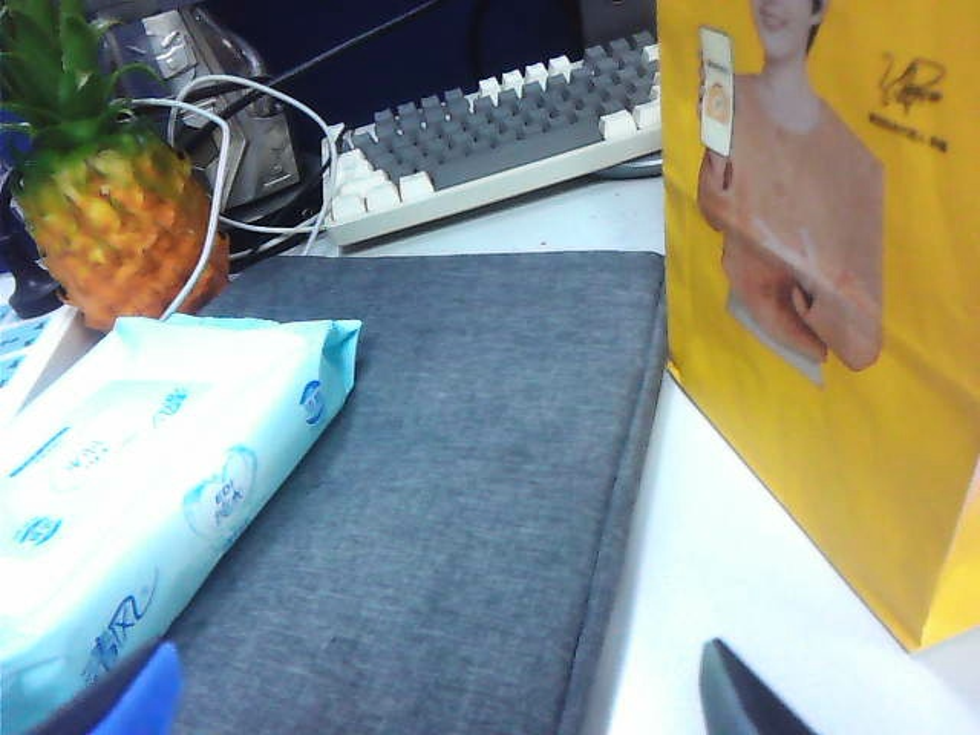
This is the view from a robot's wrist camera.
I'd like the distance from the camera to the small pineapple at column 114, row 202. I need it in centimetres.
Answer: ~38.4 cm
I need to line up with the keyboard at column 556, row 121. How far sideways in centimetres?
Answer: 4.2 cm to the right
How much should the claw move across and up or down to aim at the yellow paper bag at column 824, row 248 in centimetres?
Answer: 9.1 cm to the right, 1.9 cm up
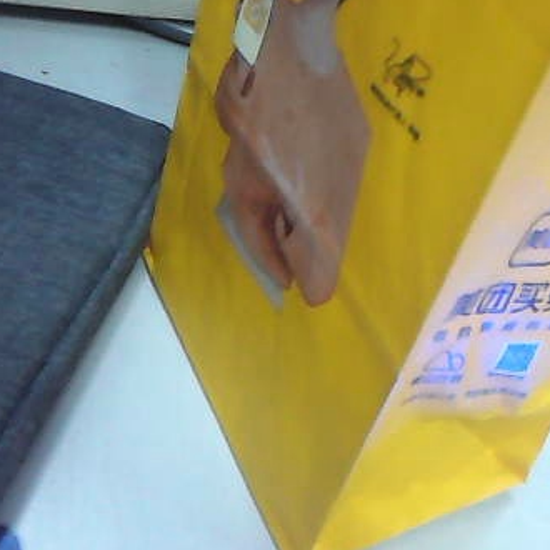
I'd like the distance from the camera to the yellow paper bag at column 490, row 57. I need it in centimetres.
Answer: ~14.5 cm
I need to line up with the yellow paper bag at column 490, row 57. How far sideways in centimetres?
Answer: 3.0 cm to the right
